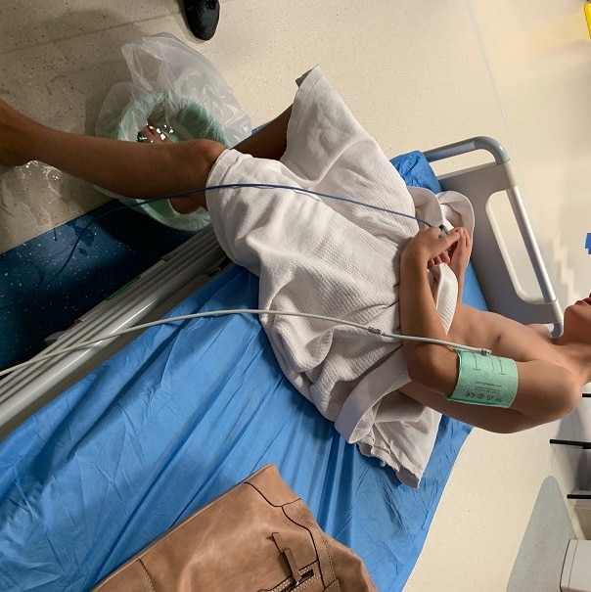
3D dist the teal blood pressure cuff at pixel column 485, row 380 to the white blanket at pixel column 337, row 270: 0.36 metres
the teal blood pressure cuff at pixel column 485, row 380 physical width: 0.11 metres
